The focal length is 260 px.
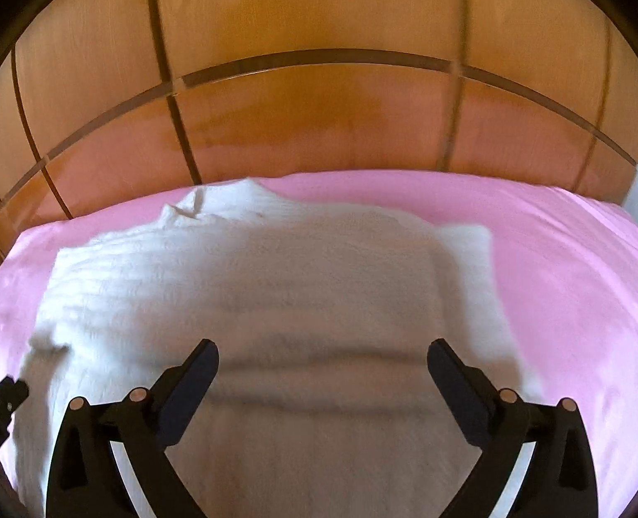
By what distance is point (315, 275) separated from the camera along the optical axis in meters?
0.187

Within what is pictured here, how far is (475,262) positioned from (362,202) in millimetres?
140

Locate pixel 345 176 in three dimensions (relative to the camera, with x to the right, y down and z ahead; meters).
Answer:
(0.034, -0.110, 0.328)

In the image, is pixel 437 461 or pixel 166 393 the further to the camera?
pixel 437 461

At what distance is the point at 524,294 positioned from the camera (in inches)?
6.92

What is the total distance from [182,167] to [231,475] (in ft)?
1.311

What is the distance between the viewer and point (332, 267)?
0.630 feet

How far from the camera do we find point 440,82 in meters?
0.256

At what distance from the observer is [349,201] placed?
11.18 inches

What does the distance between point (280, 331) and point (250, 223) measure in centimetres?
12.1

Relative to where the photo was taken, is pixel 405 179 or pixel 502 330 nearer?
pixel 502 330

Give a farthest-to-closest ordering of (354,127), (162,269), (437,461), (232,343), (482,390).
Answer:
(354,127) > (162,269) > (232,343) > (437,461) > (482,390)

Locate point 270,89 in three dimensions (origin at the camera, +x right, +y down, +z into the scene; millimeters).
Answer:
(-62, -219, 274)

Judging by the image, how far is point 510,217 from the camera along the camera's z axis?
0.256m

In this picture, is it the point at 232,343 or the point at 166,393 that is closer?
the point at 166,393

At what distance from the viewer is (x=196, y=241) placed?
22.3 cm

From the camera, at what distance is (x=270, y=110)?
11.64 inches

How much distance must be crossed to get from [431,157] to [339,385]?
1.142 ft

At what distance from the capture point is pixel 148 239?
0.231 m

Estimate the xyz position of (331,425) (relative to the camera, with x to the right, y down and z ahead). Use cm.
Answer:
(0.6, 8.8, 11.5)

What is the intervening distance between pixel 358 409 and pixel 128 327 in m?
0.180

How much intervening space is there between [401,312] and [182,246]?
199mm

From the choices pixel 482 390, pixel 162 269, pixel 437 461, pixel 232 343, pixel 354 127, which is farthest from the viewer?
pixel 354 127
